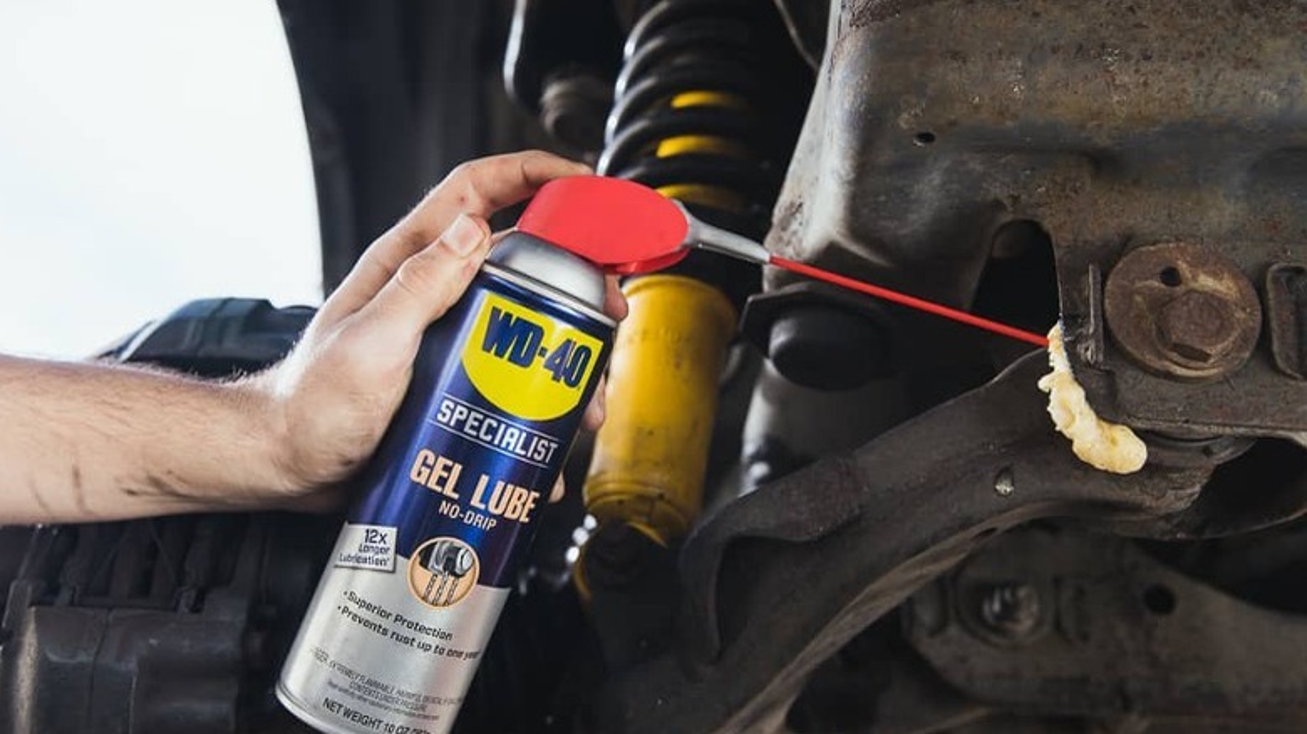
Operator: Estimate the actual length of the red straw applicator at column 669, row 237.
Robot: 173 mm
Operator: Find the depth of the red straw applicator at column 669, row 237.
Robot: 545 mm
